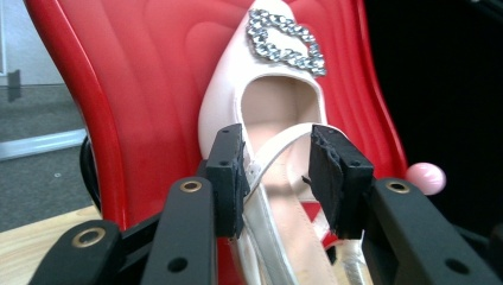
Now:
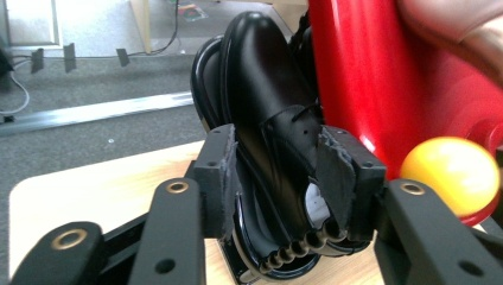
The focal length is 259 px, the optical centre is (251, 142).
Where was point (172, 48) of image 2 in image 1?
hidden
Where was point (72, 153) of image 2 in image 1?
[11, 191]
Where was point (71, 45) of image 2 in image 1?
[17, 72]
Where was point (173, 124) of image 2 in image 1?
hidden
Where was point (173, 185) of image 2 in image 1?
on the gripper
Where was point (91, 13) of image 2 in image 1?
hidden
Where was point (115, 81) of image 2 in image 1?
[66, 110]
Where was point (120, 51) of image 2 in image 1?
hidden
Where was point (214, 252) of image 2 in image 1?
out of view
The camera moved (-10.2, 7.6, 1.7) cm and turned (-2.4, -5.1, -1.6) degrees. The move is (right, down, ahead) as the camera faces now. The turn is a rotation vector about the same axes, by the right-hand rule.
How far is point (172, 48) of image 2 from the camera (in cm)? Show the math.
In image 1: hidden, so can't triangulate
Depth ≈ 161.6 cm
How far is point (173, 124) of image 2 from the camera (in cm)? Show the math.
In image 1: hidden, so can't triangulate
Depth ≈ 128.7 cm
